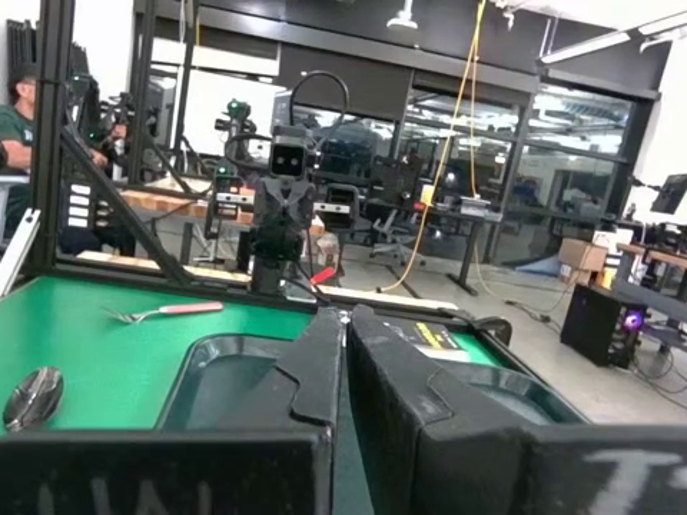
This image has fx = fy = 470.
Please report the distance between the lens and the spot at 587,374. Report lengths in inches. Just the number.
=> 126.5
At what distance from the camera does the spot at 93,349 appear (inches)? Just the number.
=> 20.4
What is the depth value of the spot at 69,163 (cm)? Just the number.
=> 72.4
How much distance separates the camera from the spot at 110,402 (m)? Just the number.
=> 0.427
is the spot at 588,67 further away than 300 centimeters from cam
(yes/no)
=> yes
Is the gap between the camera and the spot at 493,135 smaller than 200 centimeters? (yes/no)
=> no
